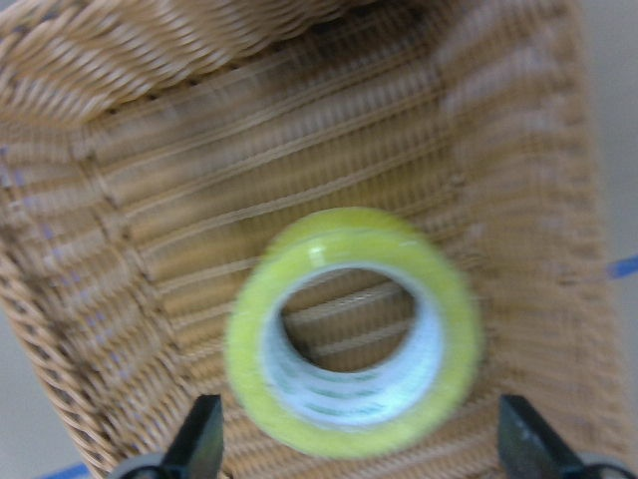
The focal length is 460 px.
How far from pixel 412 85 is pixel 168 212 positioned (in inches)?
5.56

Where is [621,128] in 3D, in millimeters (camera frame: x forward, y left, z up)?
(239, -155, 59)

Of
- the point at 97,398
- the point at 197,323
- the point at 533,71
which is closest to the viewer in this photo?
the point at 533,71

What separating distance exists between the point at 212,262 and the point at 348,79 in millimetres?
120

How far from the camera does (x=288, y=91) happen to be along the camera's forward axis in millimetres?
231

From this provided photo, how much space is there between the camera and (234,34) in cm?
20.6

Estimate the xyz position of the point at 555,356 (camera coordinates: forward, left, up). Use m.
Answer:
(0.220, -0.111, -0.055)

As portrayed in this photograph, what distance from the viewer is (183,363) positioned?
0.264 metres

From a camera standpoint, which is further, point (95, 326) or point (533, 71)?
point (95, 326)

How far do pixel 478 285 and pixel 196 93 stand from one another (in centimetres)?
17.7

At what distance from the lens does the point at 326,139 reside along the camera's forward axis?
237 millimetres

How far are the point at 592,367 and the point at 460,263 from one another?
0.077 m

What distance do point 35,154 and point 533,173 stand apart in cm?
22.3

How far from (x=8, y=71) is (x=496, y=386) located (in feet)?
0.912

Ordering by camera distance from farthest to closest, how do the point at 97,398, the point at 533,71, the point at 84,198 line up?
the point at 84,198 > the point at 97,398 > the point at 533,71

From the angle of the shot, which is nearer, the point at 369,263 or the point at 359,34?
the point at 369,263

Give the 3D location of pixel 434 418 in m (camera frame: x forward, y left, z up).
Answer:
(0.213, -0.052, -0.082)

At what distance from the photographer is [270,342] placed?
0.220 m

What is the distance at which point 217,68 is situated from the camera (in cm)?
22.7

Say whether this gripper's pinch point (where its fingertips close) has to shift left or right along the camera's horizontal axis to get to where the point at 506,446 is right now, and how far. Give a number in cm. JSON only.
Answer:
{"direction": "right", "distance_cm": 4.3}

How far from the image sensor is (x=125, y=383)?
0.753 ft

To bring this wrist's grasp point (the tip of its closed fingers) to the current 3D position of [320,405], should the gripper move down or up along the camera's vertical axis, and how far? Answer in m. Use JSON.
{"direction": "down", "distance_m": 0.023}

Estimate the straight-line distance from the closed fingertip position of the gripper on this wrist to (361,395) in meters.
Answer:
0.078

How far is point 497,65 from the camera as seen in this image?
193 millimetres

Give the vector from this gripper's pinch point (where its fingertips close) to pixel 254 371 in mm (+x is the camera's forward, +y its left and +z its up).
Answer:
(48, 43, -1)

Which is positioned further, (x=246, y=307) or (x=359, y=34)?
(x=359, y=34)

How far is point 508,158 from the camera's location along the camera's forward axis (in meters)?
0.203
